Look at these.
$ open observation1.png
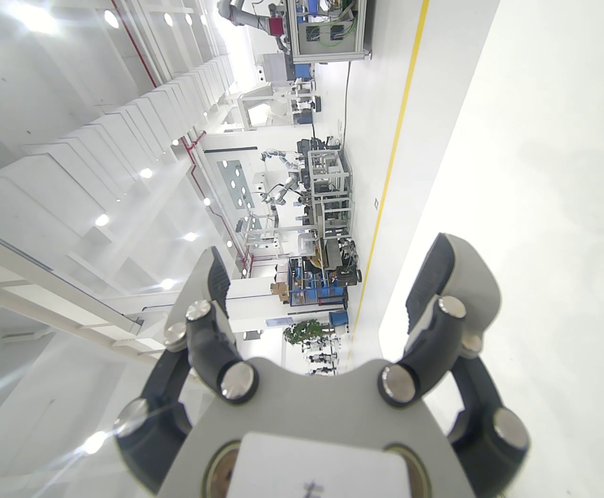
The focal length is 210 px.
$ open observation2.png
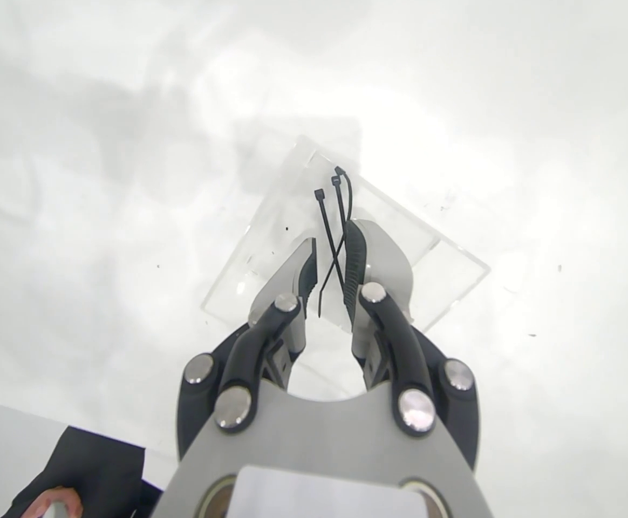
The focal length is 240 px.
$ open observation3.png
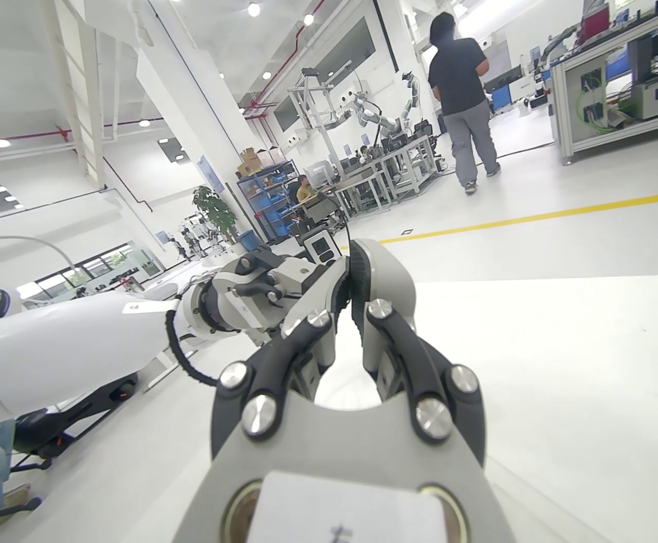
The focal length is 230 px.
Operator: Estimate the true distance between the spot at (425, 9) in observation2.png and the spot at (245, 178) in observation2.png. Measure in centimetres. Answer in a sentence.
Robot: The vector from the spot at (425, 9) in observation2.png to the spot at (245, 178) in observation2.png has a length of 12 centimetres.
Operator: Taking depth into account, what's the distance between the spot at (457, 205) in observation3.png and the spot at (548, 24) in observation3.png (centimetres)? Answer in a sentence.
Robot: The real-world distance between the spot at (457, 205) in observation3.png and the spot at (548, 24) in observation3.png is approximately 485 centimetres.
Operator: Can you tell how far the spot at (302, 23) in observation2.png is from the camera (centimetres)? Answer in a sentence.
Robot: Looking through the camera, the spot at (302, 23) in observation2.png is about 10 centimetres away.
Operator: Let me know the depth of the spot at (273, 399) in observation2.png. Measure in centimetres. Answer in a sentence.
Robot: Looking through the camera, the spot at (273, 399) in observation2.png is about 7 centimetres away.
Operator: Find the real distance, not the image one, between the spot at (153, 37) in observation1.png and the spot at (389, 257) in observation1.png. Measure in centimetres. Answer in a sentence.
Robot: The direct distance between the spot at (153, 37) in observation1.png and the spot at (389, 257) in observation1.png works out to 629 centimetres.
